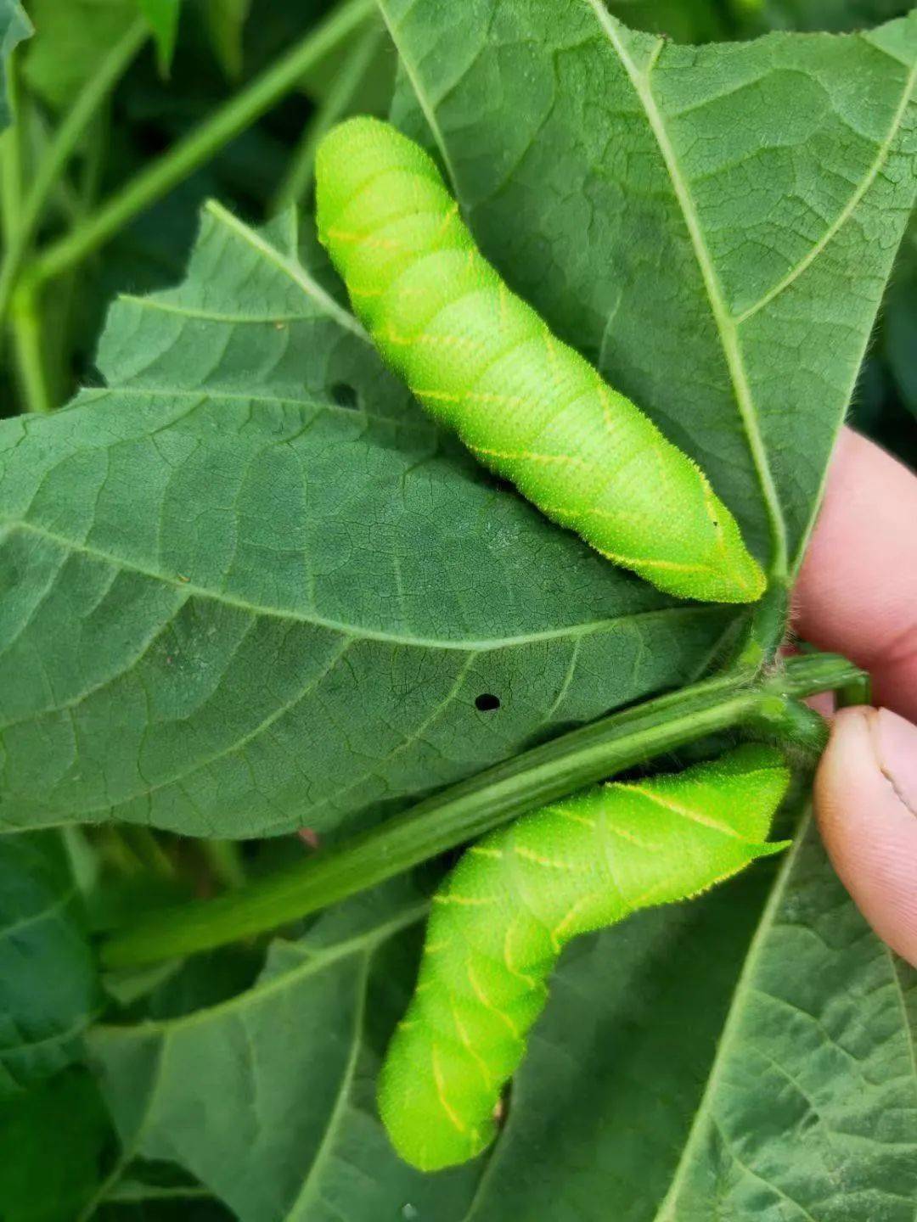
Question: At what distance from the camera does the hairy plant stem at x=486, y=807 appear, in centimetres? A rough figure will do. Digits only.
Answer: 17

